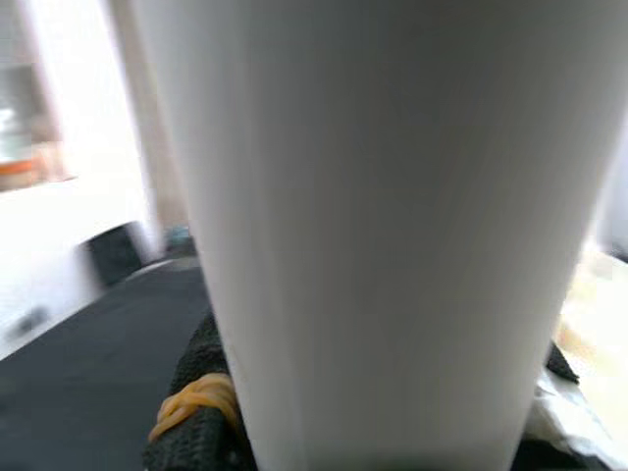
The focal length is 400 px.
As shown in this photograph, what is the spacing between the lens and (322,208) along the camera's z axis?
1.80 inches

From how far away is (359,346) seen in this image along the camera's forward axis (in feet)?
0.173

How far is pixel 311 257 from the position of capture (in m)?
0.049

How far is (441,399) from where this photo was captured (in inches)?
2.23

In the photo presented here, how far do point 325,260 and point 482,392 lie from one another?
0.104ft

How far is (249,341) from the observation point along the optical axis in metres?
0.060

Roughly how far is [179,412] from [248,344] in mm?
19

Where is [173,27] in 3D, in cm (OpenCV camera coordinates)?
(-1.5, -2.2, 4.3)

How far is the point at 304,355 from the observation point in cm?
5.6

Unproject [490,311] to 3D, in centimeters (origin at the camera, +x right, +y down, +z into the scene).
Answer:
(2.2, 1.0, 5.1)

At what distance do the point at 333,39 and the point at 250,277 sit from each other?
1.22 inches

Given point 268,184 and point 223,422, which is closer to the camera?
point 268,184

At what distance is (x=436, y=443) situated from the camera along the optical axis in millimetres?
61

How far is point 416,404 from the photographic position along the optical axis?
5.7cm

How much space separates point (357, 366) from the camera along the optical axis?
5.4 centimetres

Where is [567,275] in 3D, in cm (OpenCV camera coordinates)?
(3.4, 0.6, 5.3)

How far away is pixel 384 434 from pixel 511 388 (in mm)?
20
